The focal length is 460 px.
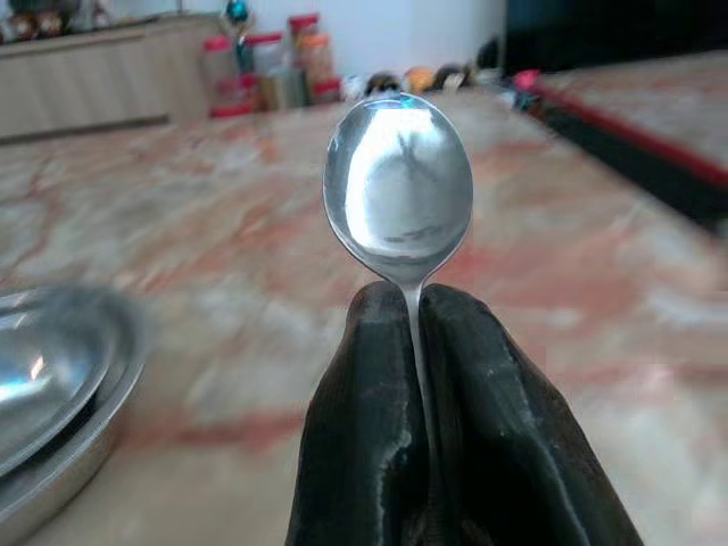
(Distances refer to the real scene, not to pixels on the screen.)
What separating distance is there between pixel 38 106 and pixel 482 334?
1.19 meters

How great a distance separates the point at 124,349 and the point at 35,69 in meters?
0.99

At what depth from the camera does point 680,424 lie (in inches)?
8.03

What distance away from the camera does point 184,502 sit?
0.645 ft

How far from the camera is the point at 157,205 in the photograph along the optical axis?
514mm

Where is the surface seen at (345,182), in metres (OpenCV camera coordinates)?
(-0.005, -0.023, 0.122)

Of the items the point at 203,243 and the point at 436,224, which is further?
the point at 203,243

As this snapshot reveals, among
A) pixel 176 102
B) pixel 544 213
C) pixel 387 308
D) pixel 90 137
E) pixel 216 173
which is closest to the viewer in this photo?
pixel 387 308

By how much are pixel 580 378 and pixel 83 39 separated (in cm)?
105.9

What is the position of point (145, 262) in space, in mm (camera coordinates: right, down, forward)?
(-188, -5, 398)

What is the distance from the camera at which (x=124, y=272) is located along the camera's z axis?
0.39 metres

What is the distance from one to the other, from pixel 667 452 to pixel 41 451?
252 mm

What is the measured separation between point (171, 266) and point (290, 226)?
109 mm

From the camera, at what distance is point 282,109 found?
1.22 metres

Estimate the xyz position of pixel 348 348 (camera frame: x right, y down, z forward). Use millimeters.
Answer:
(-2, 13, 72)

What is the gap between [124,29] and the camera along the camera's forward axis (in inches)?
35.72

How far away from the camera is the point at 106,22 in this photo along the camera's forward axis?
1122 mm

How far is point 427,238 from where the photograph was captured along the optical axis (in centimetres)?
11.9

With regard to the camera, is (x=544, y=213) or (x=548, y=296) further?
(x=544, y=213)

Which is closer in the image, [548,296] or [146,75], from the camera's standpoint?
[548,296]

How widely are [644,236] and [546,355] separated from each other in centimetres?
16.6

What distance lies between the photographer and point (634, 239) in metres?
0.34

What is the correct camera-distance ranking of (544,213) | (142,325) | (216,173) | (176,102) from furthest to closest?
(176,102) → (216,173) → (544,213) → (142,325)
